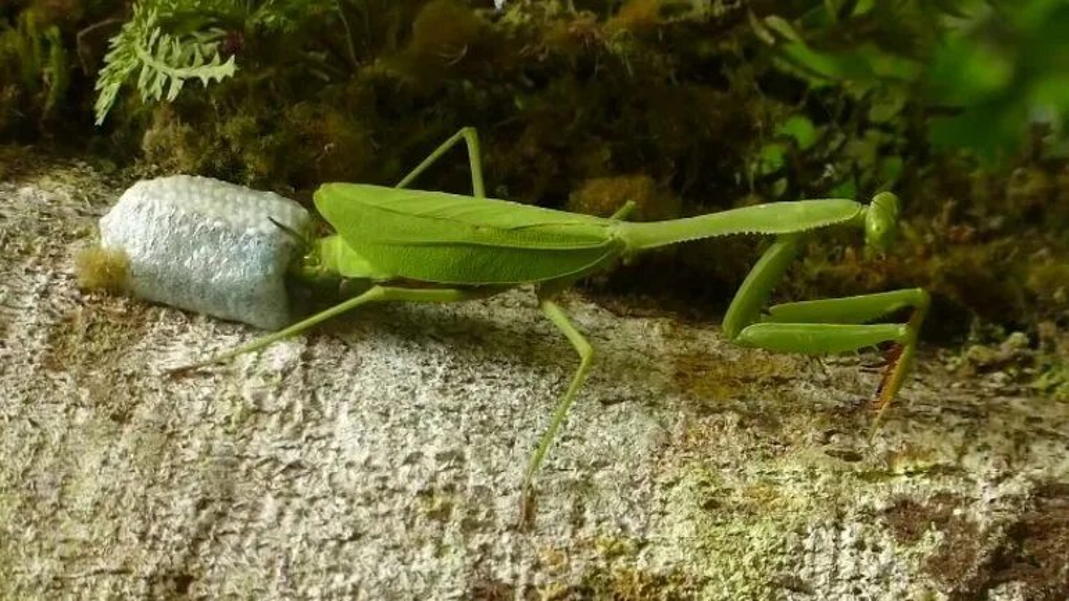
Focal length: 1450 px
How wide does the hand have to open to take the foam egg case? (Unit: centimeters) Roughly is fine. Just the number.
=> 2
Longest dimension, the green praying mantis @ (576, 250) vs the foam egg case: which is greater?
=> green praying mantis
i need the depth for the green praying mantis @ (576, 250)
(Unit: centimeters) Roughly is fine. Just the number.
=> 21
